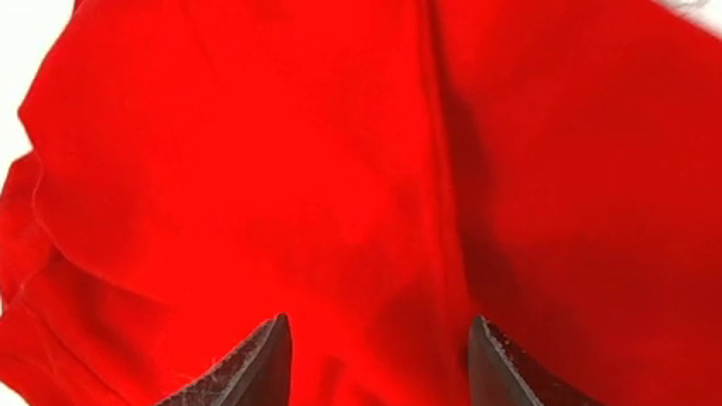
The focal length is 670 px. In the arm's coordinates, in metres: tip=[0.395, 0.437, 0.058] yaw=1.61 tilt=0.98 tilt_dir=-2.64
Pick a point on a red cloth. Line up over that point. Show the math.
Red cloth: at (334, 101)
Going straight down, the gripper lands at: (432, 324)
Gap right in the image ≈ -0.030 m
Gap up in the image ≈ 0.059 m
Image right, in the arm's axes = (cos(yaw), sin(yaw)) = (cos(1.61), sin(1.61)) = (-0.039, 0.999)
Image up, in the arm's axes = (-sin(yaw), cos(yaw)) = (-0.999, -0.039)
Move = gap right * image right + gap up * image up = -0.030 * (-0.039, 0.999) + 0.059 * (-0.999, -0.039) = (-0.058, -0.032) m
Target = tip + move = (0.395, 0.437) + (-0.058, -0.032) = (0.337, 0.405) m
Distance to move = sqrt((-0.058)^2 + (-0.032)^2) = 0.066 m
Lined up before the move (within 0.02 m)? 0.066 >= 0.02, so no
